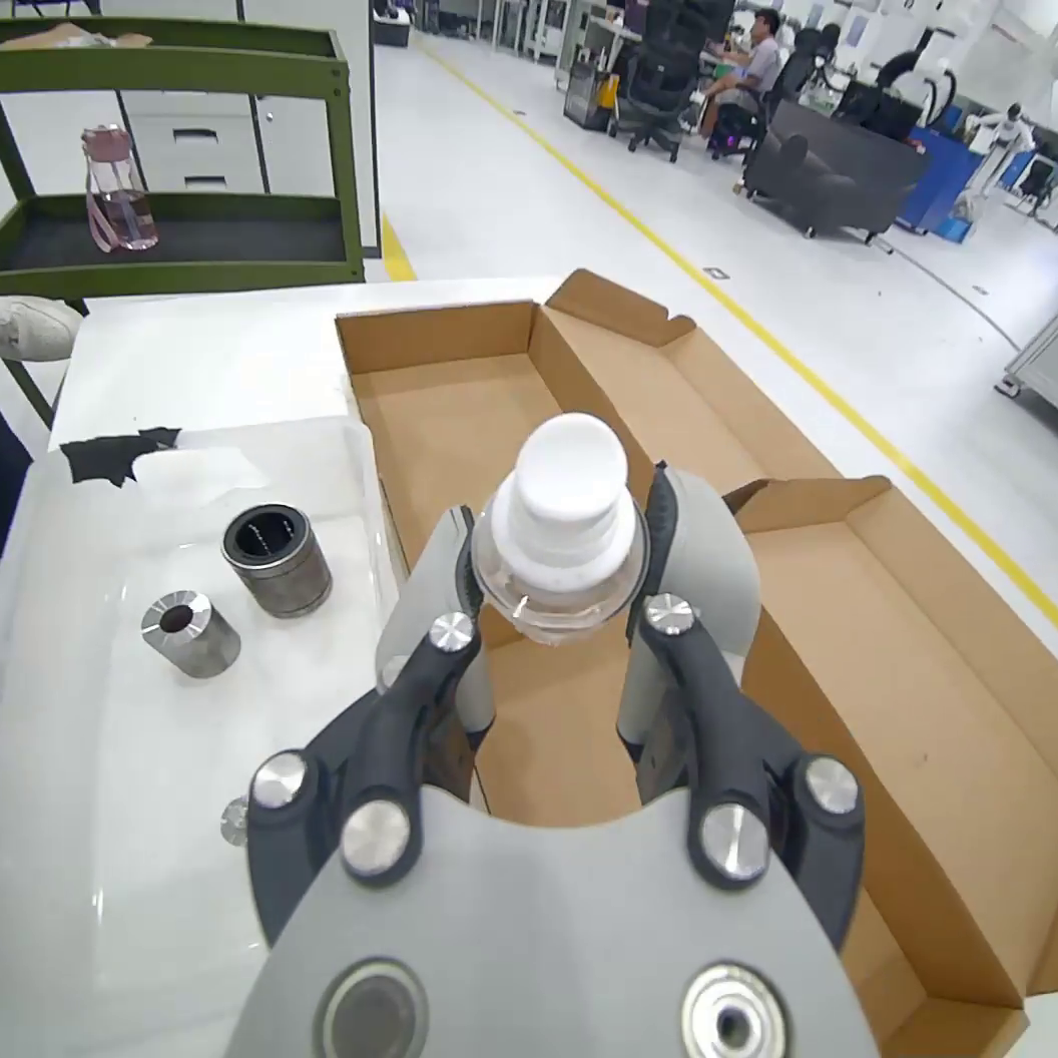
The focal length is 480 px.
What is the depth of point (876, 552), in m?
0.45
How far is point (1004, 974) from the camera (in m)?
0.21
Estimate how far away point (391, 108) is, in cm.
285.5
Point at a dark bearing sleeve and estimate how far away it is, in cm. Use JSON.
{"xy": [278, 558], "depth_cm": 28.8}
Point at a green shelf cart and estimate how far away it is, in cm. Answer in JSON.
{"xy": [246, 78], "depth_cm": 61.7}
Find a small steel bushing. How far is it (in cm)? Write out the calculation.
Position in the image: (192, 631)
Opposite edges: (157, 600), (226, 669)
Apparent size = √((226 - 157)² + (669 - 600)²) = 98 px
Real size ≈ 5.9 cm
Distance from the camera = focal length × real size / apparent size = 480 × 5.9 / 98 = 28.9 cm
